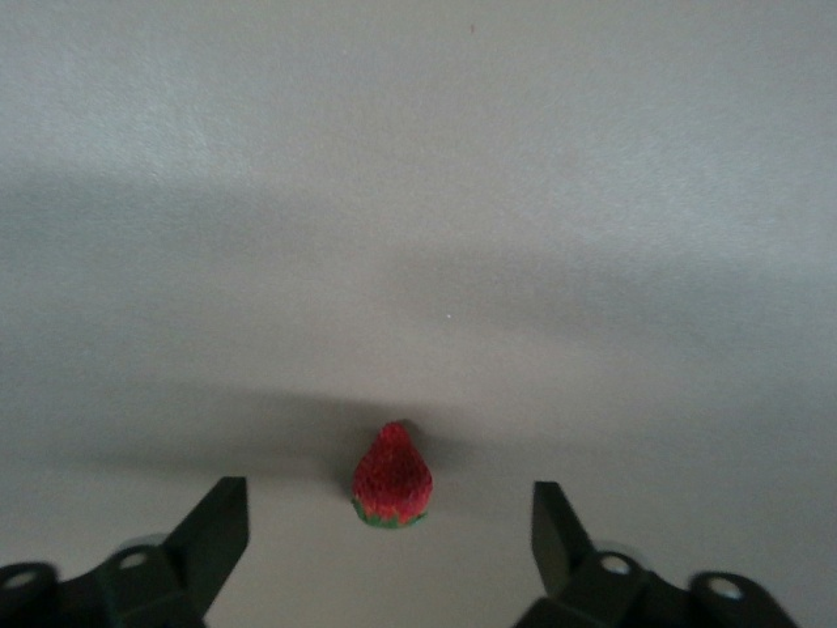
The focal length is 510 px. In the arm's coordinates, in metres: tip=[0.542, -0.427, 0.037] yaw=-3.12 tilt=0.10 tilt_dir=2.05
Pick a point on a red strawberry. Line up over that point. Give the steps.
Red strawberry: pixel (394, 483)
Going straight down, the gripper lands at: (391, 479)
Offset right in the picture: about 0.000 m
Offset up in the picture: about -0.001 m
Picture right, in the arm's axes = (cos(yaw), sin(yaw)) = (cos(-3.12), sin(-3.12)) = (-1.000, -0.022)
Picture up, in the arm's axes = (-sin(yaw), cos(yaw)) = (0.022, -1.000)
Move = offset right * picture right + offset up * picture up = 0.000 * (-1.000, -0.022) + (-0.001) * (0.022, -1.000) = (0.000, 0.001) m
Goal = tip + move = (0.542, -0.427) + (0.000, 0.001) = (0.542, -0.426) m
Length of the move = sqrt(0.000^2 + 0.001^2) = 0.001 m
Lined up before the move (within 0.02 m)? 0.001 < 0.02, so yes
